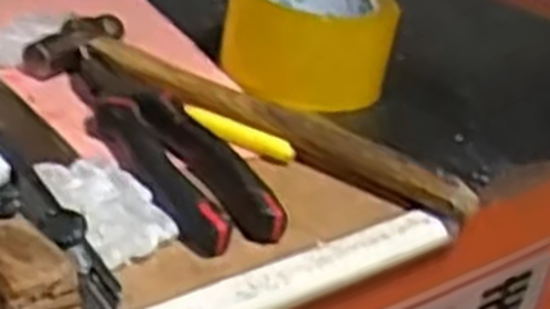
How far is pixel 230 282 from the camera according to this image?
444 millimetres

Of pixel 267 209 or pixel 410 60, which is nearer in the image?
pixel 267 209

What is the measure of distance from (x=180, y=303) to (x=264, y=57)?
0.814ft

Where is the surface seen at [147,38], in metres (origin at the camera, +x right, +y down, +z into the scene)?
(-0.084, -0.076, 0.668)

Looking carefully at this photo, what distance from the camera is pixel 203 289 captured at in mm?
435

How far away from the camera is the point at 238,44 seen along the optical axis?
0.637m

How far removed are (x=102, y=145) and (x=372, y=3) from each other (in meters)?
0.211

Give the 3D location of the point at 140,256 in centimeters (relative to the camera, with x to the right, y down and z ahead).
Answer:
(-5.9, 4.5, 44.5)

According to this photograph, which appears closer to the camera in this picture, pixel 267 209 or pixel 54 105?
pixel 267 209

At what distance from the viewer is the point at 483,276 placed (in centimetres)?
59.5

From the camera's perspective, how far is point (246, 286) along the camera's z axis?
1.453 feet

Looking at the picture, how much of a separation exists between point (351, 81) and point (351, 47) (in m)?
0.022

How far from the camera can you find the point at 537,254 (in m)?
0.620

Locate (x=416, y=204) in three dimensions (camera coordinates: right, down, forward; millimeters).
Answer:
(73, 26, 533)

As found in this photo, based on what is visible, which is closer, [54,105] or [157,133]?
[157,133]

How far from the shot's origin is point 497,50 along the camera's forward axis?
0.736 metres

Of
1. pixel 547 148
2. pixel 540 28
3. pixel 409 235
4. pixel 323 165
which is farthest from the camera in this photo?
pixel 540 28

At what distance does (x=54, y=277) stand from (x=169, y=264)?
0.225ft

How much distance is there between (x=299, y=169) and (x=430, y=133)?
118mm

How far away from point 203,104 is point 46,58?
3.97 inches

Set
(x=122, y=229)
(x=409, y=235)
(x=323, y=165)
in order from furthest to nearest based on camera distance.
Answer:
(x=323, y=165) > (x=409, y=235) > (x=122, y=229)

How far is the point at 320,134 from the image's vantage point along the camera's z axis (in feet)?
1.814

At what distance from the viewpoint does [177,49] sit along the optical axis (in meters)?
0.653
